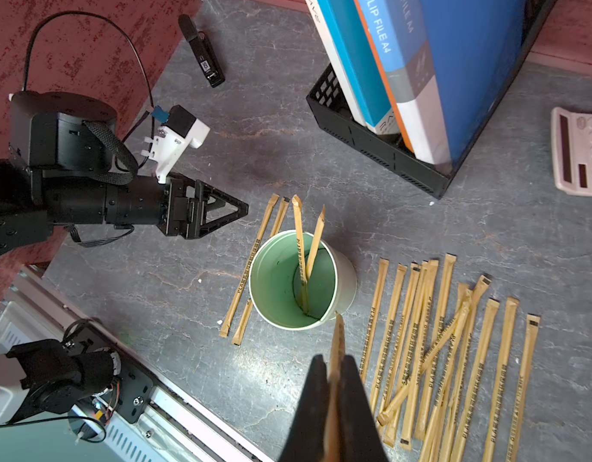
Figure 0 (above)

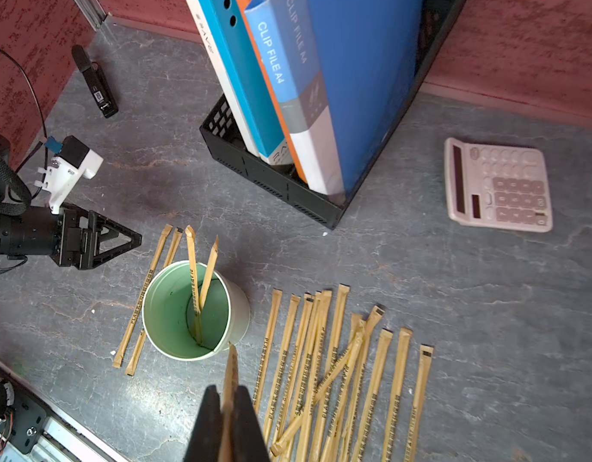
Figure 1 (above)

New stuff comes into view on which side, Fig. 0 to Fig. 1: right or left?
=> right
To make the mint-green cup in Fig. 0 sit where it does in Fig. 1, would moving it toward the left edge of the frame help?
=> yes
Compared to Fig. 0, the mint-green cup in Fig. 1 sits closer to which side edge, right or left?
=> left
